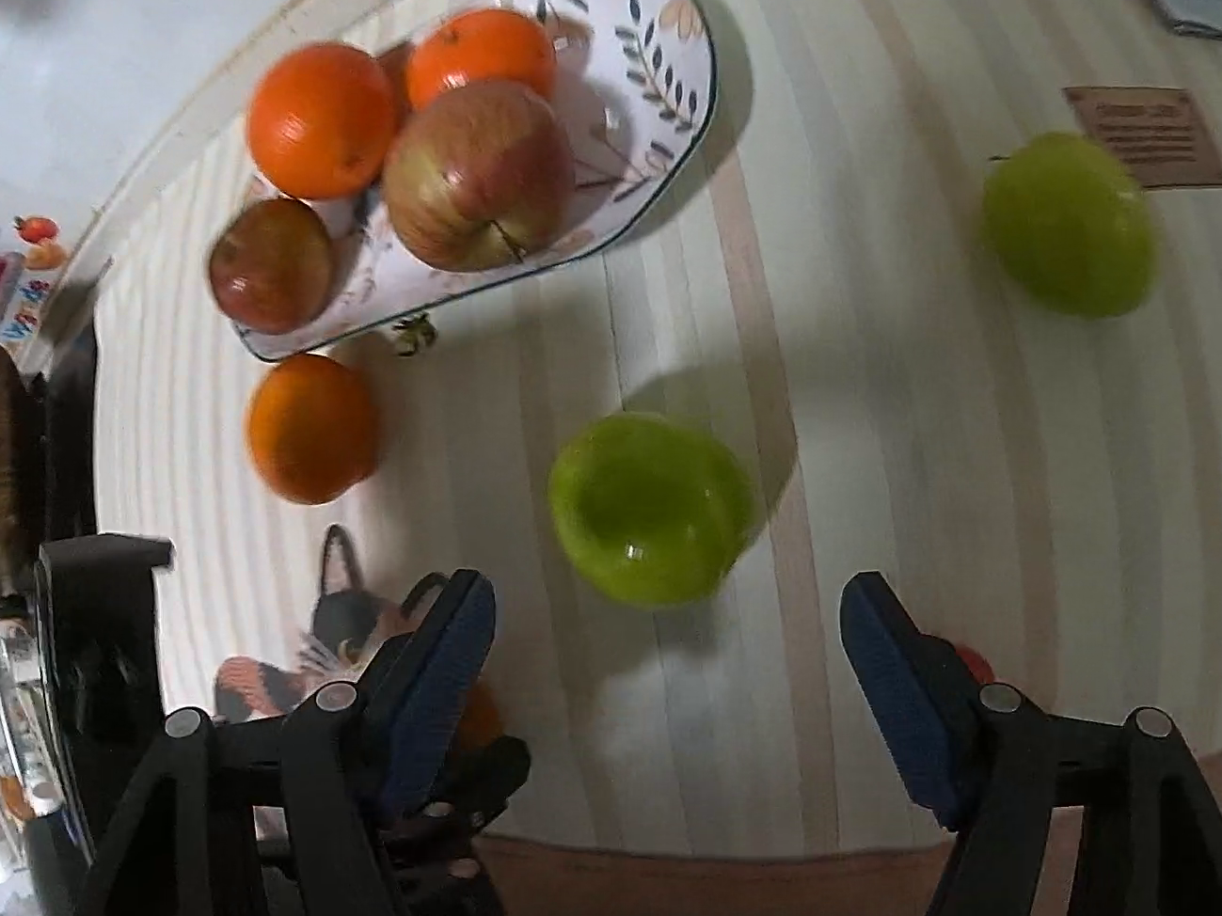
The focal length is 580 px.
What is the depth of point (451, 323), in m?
0.227
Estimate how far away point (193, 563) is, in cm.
28.6
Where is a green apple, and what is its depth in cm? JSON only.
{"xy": [650, 508], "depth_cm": 14.7}
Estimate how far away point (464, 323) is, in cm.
22.5
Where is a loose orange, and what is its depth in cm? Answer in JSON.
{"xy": [311, 427], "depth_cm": 19.6}
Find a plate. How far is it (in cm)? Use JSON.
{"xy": [670, 71], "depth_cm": 19.1}
